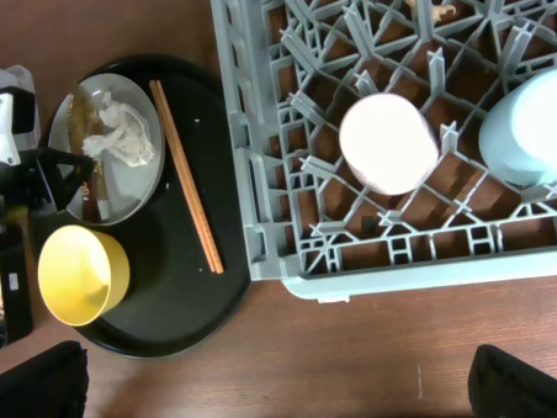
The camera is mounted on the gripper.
Input: To set a block down between the blue cup at (552, 122) and the pink cup at (387, 142) in the image, which side of the blue cup at (552, 122) should it go on, left or right?
Output: Left
Input: If the photo were rotated a quarter turn counterclockwise, would the blue cup at (552, 122) end up nearer the top or bottom?
Output: Top
Input: Laying a cloth over one half of the frame, right or left, which half leaves the pink cup at (387, 142) covered?
Output: Right
